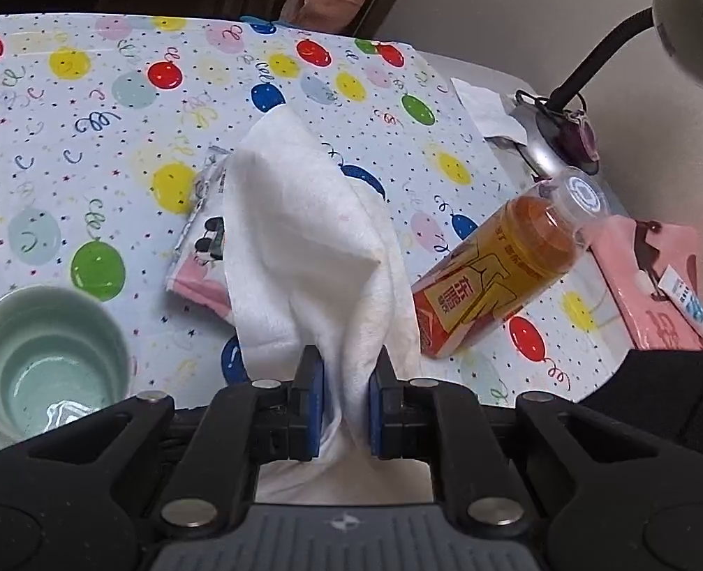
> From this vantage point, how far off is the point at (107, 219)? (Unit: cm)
About 34.4 centimeters.
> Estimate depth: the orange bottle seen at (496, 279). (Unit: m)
About 0.338 meters.
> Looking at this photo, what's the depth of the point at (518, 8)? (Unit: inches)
About 32.6 inches.
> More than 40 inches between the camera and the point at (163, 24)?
Nope.
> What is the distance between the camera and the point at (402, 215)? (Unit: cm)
About 48.4 centimeters.
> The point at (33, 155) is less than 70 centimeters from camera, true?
Yep.
